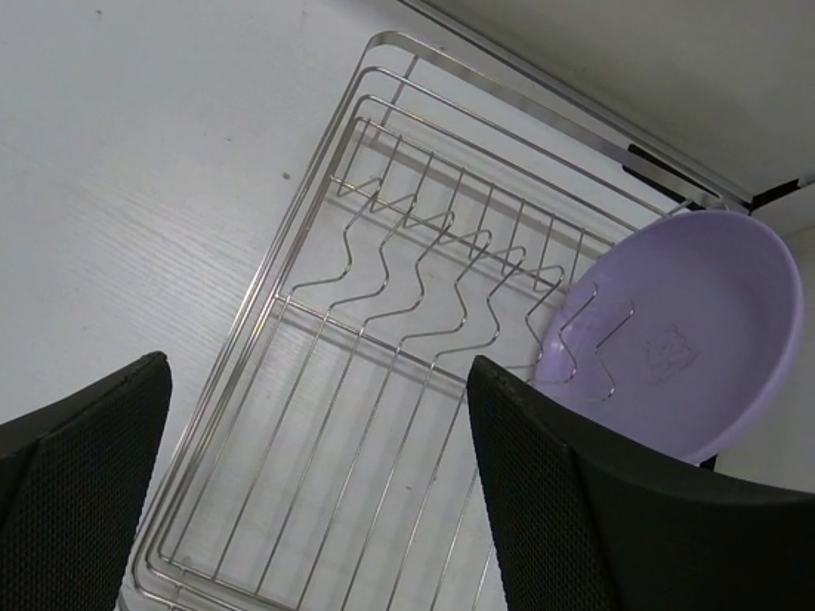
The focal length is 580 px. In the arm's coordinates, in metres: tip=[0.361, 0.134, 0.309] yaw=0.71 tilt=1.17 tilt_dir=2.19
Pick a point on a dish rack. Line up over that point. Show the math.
Dish rack: pixel (357, 444)
Spot straight below the gripper: (250, 432)
Gap right in the picture ≈ 0.081 m
Gap up in the picture ≈ -0.007 m
Picture right, in the arm's axes = (cos(yaw), sin(yaw)) = (cos(0.71), sin(0.71)) = (0.758, 0.652)
Picture up, in the arm's axes = (-sin(yaw), cos(yaw)) = (-0.652, 0.758)
Move = gap right × picture right + gap up × picture up = 0.081 × (0.758, 0.652) + (-0.007) × (-0.652, 0.758) = (0.066, 0.048) m
New position = tip + move = (0.361, 0.134) + (0.066, 0.048) = (0.427, 0.182) m
Distance to move = √(0.066² + 0.048²) = 0.082 m
Lined up already (within 0.02 m)? 0.082 ≥ 0.02, so no
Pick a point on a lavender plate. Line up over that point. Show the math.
Lavender plate: pixel (682, 333)
Spot straight below the gripper: (250, 432)
Gap right in the picture ≈ 0.279 m
Gap up in the picture ≈ 0.064 m
Picture right, in the arm's axes = (cos(yaw), sin(yaw)) = (cos(0.71), sin(0.71)) = (0.758, 0.652)
Picture up, in the arm's axes = (-sin(yaw), cos(yaw)) = (-0.652, 0.758)
Move = gap right × picture right + gap up × picture up = 0.279 × (0.758, 0.652) + 0.064 × (-0.652, 0.758) = (0.170, 0.230) m
New position = tip + move = (0.361, 0.134) + (0.170, 0.230) = (0.531, 0.364) m
Distance to move = √(0.170² + 0.230²) = 0.286 m
Lined up already (within 0.02 m)? 0.286 ≥ 0.02, so no
